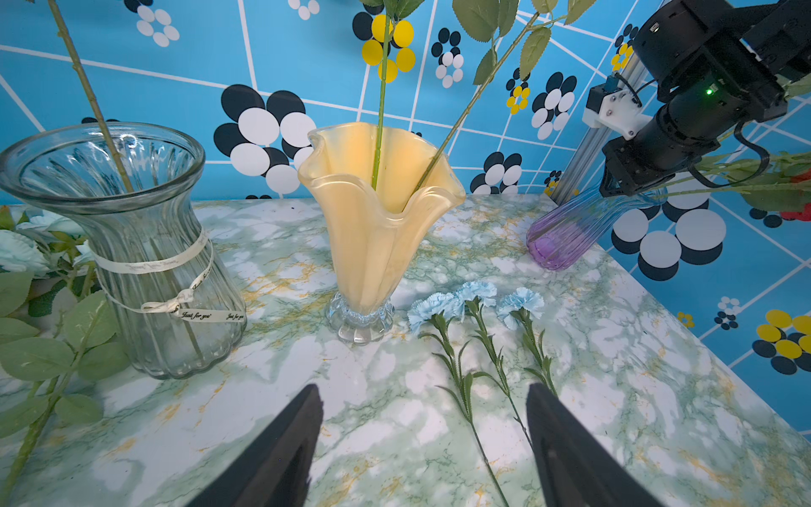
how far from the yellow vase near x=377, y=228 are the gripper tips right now 147 mm.
